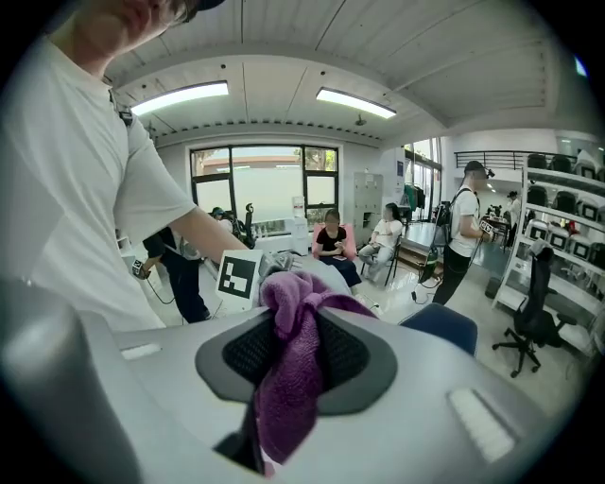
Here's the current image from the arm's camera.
> Is the gap between the camera and the spot at (243,237) smaller than 4 feet?
Nope
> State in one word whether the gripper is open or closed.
Closed
> Looking at this photo, what's the depth of the spot at (201,175), in feet?
The camera is 9 feet from the spot at (201,175).
> How much extra distance from the camera does the spot at (247,138) have compared with the spot at (408,285), in feet?
My estimate is 3 feet.
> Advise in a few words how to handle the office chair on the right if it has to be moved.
Roll it on its wheels.
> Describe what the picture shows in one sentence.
A wide-angle view from a gripper holding a purple cloth shows a person in a white T-shirt close by, with other people sitting and standing in a bright room with windows, shelves and chairs.
> Which of the two, the marker cube seen at (239,275) or the spot at (367,124), is further from the camera?
The spot at (367,124) is further away.
